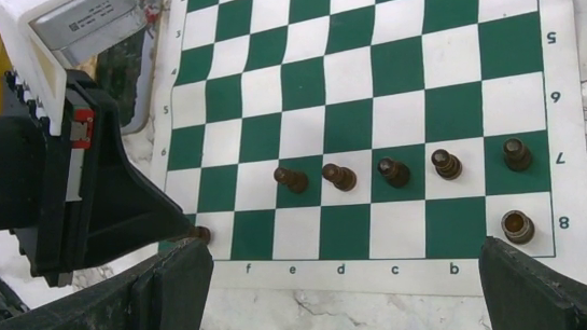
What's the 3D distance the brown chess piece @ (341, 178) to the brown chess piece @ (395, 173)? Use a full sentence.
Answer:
The brown chess piece @ (341, 178) and the brown chess piece @ (395, 173) sit about 38 millimetres from each other.
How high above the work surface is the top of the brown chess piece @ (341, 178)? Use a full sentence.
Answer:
Measured up from the work surface, the highest point of the brown chess piece @ (341, 178) is at 19 millimetres.
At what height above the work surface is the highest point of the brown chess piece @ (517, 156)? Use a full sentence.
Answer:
The top of the brown chess piece @ (517, 156) is 27 millimetres above the work surface.
